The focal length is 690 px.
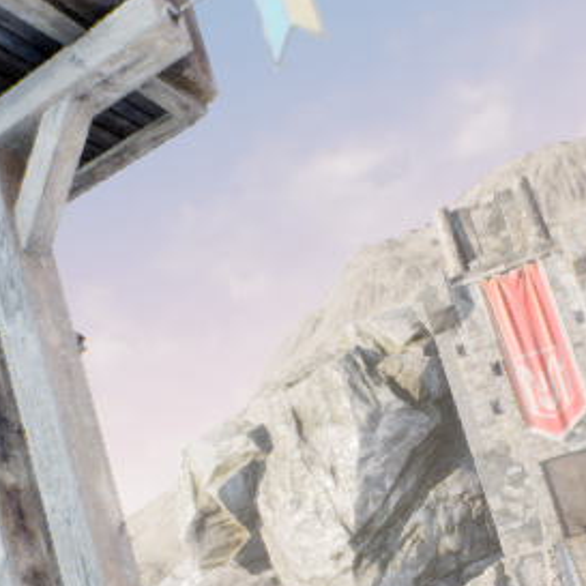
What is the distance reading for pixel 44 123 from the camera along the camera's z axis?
4.00m

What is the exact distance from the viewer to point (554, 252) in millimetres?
34134

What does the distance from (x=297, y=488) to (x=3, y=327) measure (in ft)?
114

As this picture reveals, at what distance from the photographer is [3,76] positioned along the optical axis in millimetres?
4051

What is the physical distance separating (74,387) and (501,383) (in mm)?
32162

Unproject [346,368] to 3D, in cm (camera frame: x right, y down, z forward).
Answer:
(310, 437, 3794)

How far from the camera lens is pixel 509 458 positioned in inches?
1275

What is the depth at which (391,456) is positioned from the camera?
34809 millimetres

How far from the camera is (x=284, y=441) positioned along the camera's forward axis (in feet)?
129

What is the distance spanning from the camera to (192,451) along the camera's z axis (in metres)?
44.9

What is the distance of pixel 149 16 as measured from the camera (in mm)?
3689

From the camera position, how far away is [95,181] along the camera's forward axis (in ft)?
16.6

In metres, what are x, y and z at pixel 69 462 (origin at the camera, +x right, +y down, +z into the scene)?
(-1.12, 0.89, 3.53)

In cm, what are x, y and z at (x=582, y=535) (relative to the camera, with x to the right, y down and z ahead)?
(1393, 1156, 3002)

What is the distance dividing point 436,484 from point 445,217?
52.1 ft
